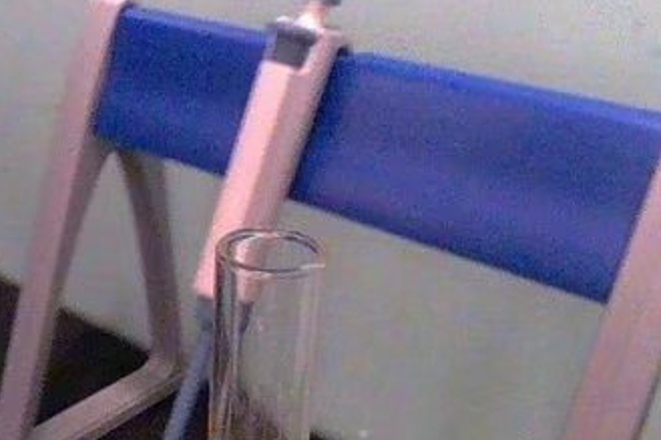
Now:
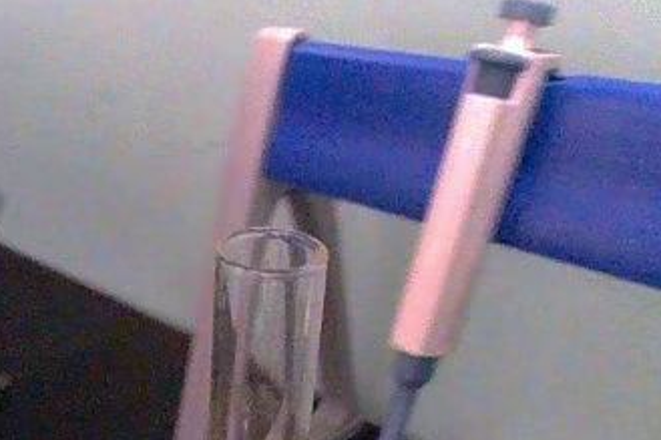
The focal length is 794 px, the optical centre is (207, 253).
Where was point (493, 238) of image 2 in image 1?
[287, 195]
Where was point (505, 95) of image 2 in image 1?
[298, 66]
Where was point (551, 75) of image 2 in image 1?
[341, 50]
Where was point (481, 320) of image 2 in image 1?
hidden
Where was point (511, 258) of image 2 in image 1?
[323, 222]
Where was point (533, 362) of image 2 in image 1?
[339, 319]
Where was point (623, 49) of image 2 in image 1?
[419, 35]
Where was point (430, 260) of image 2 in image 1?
[228, 211]
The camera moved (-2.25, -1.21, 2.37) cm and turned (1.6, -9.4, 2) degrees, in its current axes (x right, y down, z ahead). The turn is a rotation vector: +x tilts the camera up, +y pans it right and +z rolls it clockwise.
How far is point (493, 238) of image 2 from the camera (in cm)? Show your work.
Match in image 1: (287, 195)
Lens distortion: small
With the camera's turn undone = (287, 195) rotated by (-1.6, 9.4, -2) degrees = (420, 211)
Parallax in x = 420 - 493 = -73 px
Pixels from centre = 420 - 207 = 213 px
Depth = (focal length * move right - pixels from centre * move ahead) / parallax = (794 * (-2.25) - 213 * 2.37) / (-73) = (-1786.5 - 504.81) / (-73) = -2291.31 / (-73) = 31.4 cm
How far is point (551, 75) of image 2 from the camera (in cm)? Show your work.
Match in image 1: (341, 50)
Lens distortion: small
With the camera's turn undone = (341, 50) rotated by (-1.6, 9.4, -2) degrees = (471, 59)
Parallax in x = 471 - 551 = -80 px
Pixels from centre = 471 - 207 = 264 px
Depth = (focal length * move right - pixels from centre * move ahead) / parallax = (794 * (-2.25) - 264 * 2.37) / (-80) = (-1786.5 - 625.68) / (-80) = -2412.18 / (-80) = 30.2 cm
